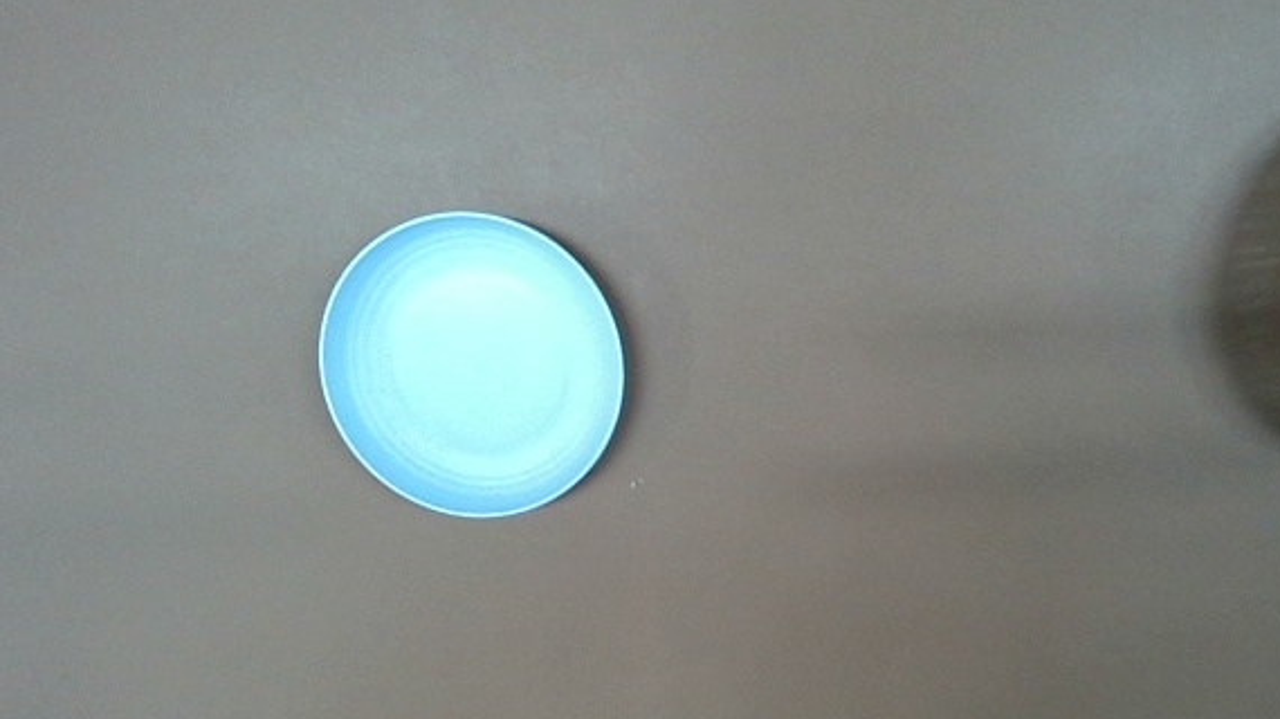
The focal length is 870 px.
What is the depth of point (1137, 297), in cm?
56.5
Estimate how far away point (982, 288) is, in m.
0.567
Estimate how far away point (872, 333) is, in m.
0.576
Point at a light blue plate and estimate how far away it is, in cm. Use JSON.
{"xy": [472, 353], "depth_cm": 58.1}
